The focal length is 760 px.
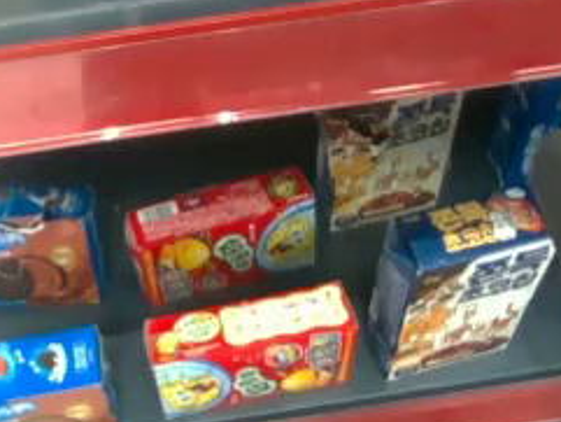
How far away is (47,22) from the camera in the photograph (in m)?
0.24

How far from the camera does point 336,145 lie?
1.955 ft

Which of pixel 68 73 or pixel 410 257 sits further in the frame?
pixel 410 257

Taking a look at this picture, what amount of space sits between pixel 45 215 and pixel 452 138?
326 mm

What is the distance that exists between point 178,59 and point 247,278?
0.40 meters

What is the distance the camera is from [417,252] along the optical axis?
1.695 feet

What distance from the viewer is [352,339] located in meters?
0.57

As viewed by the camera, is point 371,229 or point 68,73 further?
point 371,229

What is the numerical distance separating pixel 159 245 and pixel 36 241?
97mm

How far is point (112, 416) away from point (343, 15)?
1.277ft

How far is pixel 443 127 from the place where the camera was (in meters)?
0.62

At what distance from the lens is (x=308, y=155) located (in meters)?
0.64

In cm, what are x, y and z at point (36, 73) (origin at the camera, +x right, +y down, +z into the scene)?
(-8.0, -4.5, 24.4)

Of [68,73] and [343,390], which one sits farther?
[343,390]

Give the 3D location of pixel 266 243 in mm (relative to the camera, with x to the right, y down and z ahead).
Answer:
(-12, 26, 615)

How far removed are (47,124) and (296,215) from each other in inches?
14.15

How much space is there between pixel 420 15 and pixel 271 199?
13.48 inches

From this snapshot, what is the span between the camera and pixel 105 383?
53.3 centimetres

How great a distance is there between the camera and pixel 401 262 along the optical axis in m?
0.53

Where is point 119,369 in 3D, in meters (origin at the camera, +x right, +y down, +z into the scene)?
(-0.125, 0.124, 0.592)

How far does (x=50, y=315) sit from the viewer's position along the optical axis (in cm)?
62.2
